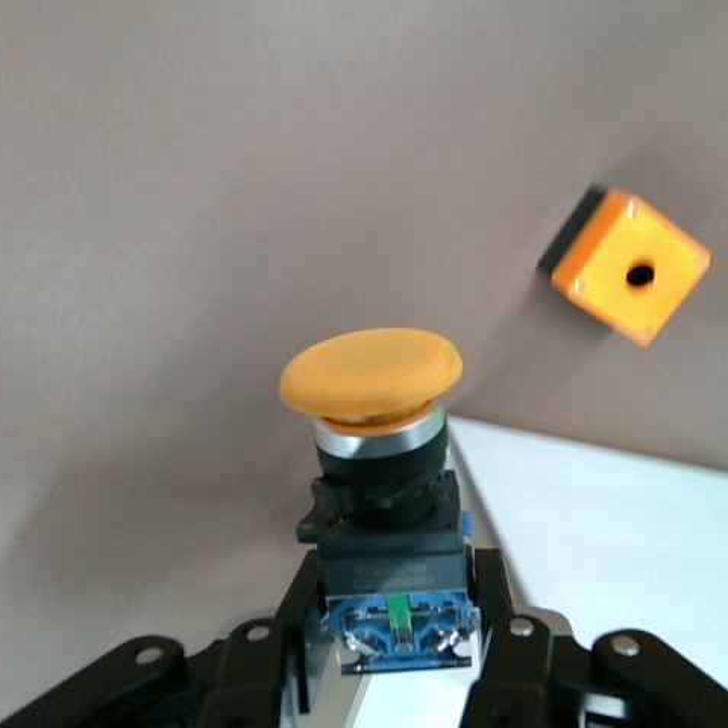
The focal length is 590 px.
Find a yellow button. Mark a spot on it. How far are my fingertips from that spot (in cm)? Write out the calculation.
Where the fingertips would meet: at (403, 580), depth ≈ 16.4 cm
Yellow button: at (375, 375), depth ≈ 12.2 cm
Ahead = object depth − fingertip depth = 12.2 − 16.4 = -4.2 cm
Right of the fingertips ≈ -0.3 cm
Down from the fingertips ≈ -5.8 cm
Distance = √(ahead² + right² + down²) = √((-4.2)² + (-0.3)² + (-5.8)²) = 7.2 cm
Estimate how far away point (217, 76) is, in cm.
35.0
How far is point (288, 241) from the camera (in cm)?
40.0
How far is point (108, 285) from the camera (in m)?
0.390
